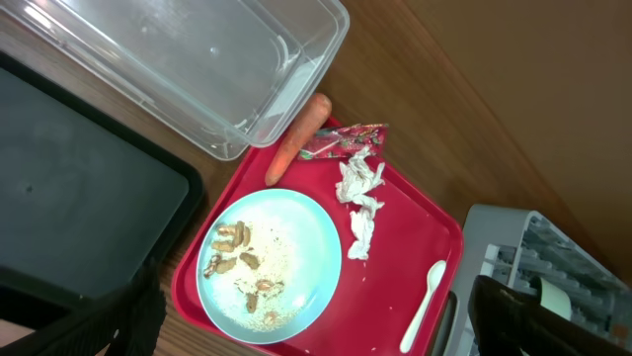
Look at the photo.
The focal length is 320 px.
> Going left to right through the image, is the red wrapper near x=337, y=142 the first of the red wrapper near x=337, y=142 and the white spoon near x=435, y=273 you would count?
Yes.
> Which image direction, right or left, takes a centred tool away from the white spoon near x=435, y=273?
Left.
